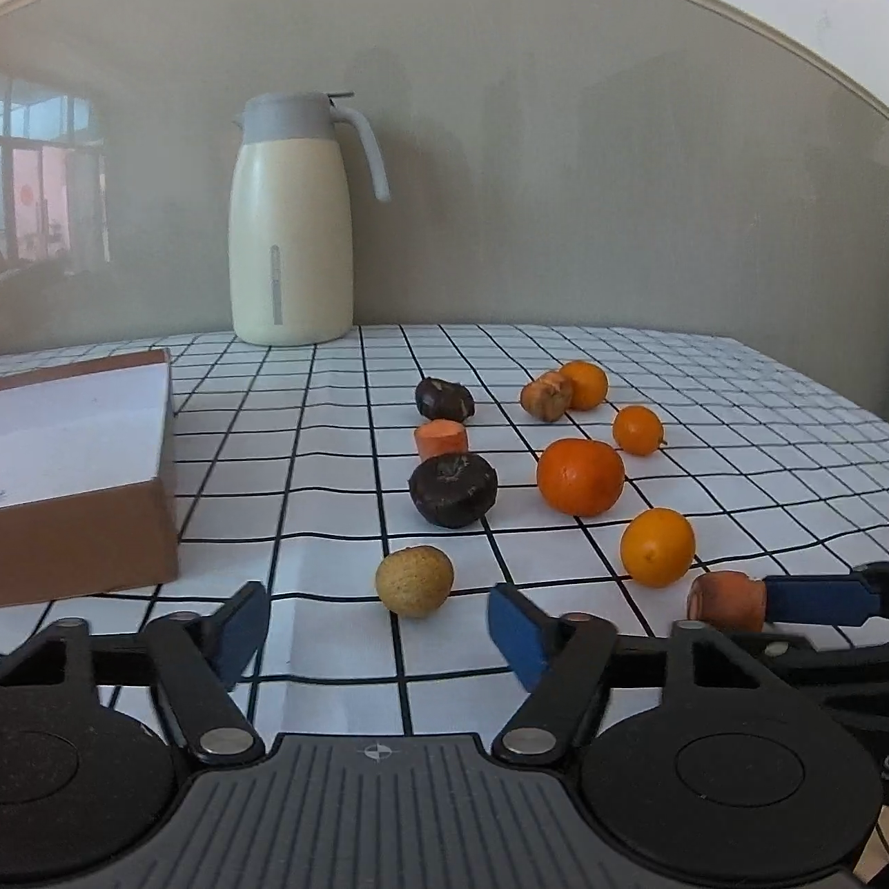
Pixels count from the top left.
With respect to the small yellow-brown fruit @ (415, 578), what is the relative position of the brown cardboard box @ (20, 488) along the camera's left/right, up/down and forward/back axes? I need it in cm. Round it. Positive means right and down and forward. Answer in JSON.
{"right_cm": -22, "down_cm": -3, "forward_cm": 8}
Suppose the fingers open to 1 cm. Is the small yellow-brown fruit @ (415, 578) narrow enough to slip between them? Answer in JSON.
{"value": false}
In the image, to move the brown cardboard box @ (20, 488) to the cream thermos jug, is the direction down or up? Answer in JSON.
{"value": "up"}
